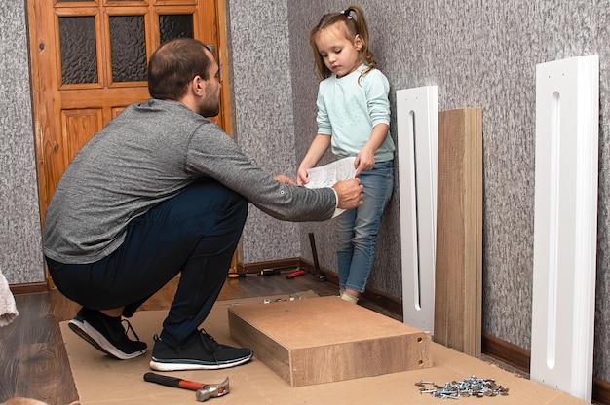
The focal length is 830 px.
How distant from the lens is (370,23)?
3133 millimetres

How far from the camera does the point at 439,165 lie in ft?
8.07

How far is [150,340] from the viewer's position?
269cm

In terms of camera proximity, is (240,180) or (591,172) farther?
(240,180)

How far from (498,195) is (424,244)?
42cm

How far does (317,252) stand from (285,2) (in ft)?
4.09

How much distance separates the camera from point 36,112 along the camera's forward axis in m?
3.90

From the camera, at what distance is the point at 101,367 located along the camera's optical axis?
92.9 inches

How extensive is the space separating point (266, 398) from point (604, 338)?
0.79 meters

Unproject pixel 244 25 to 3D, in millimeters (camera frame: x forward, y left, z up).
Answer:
(4039, 295, 856)

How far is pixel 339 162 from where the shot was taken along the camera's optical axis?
2.64 metres

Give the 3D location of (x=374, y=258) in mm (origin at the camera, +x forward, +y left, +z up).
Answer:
(3188, -266, -214)

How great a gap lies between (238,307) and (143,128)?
27.7 inches

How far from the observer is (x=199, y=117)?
2.25 m

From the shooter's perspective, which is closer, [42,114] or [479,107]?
[479,107]

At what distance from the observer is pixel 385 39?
9.89 ft

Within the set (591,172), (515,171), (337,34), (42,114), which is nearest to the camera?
(591,172)

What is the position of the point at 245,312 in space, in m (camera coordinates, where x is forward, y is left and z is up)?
(2.55, 0.18, -0.34)

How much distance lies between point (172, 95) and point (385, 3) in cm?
100

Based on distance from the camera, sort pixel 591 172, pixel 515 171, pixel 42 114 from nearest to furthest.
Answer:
pixel 591 172 → pixel 515 171 → pixel 42 114

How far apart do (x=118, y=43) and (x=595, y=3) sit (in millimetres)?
2651

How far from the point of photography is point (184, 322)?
228cm

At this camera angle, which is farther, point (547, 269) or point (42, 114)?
point (42, 114)
